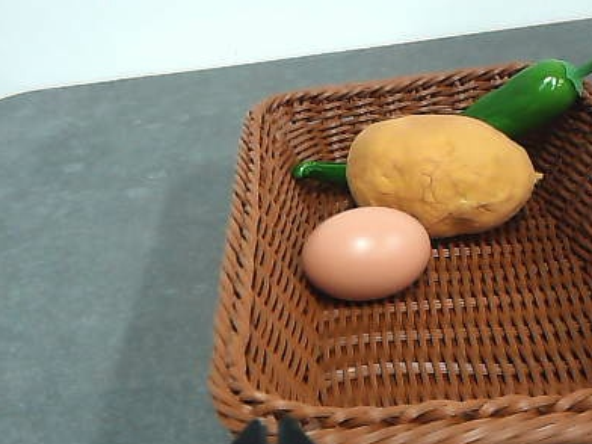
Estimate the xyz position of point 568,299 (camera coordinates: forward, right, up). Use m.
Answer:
(0.314, 0.123, -0.035)

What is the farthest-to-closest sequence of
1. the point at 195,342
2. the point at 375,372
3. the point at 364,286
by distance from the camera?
the point at 195,342 → the point at 364,286 → the point at 375,372

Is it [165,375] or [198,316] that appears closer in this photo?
[165,375]

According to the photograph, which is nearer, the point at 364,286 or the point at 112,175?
the point at 364,286

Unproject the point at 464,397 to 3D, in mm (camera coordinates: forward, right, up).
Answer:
(268, 66, -69)

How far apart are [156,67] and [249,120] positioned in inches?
13.32

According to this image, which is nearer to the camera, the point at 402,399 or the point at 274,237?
the point at 402,399

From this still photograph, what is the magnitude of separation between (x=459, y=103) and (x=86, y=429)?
28.7 cm

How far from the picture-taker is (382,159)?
34.3 centimetres

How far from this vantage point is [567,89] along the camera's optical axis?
1.217 ft

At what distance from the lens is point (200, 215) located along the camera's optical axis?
1.446 ft

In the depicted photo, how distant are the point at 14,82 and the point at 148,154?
0.257 meters

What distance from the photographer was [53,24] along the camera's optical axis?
0.682 meters

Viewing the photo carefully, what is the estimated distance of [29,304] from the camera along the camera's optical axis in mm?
370

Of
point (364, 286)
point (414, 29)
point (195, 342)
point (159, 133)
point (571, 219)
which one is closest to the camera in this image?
point (364, 286)

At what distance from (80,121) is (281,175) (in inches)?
12.18

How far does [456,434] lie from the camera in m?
0.188

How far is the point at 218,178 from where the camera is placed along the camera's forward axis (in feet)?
1.593

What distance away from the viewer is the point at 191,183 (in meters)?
0.483

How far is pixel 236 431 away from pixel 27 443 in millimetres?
130

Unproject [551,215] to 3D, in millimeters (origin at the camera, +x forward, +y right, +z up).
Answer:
(375, 137, 3)

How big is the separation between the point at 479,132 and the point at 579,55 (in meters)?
0.347

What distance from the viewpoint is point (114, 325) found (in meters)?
0.346
